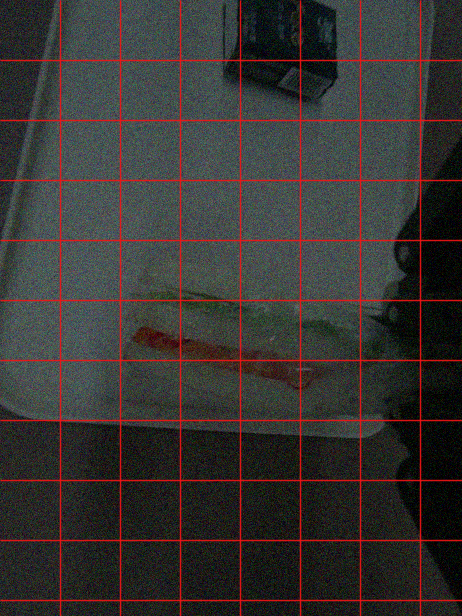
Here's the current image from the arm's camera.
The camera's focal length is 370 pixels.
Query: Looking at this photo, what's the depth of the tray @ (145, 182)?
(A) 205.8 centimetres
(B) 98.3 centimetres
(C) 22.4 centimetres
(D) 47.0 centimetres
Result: C
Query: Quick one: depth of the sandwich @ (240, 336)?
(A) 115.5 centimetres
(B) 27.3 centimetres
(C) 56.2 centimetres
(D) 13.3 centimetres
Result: D
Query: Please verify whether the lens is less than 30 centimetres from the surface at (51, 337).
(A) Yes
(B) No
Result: A
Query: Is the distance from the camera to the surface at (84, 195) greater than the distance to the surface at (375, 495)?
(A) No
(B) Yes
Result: A
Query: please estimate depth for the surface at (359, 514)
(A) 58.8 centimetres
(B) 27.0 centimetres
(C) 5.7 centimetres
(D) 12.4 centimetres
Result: B
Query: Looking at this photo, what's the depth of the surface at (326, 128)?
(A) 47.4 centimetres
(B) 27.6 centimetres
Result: B
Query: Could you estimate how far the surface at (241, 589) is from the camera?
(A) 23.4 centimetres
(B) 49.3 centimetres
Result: A
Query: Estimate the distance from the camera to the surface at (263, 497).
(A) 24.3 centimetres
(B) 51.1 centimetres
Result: A
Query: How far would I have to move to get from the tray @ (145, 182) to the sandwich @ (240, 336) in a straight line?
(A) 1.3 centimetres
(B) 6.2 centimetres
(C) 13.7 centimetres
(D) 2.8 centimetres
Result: C
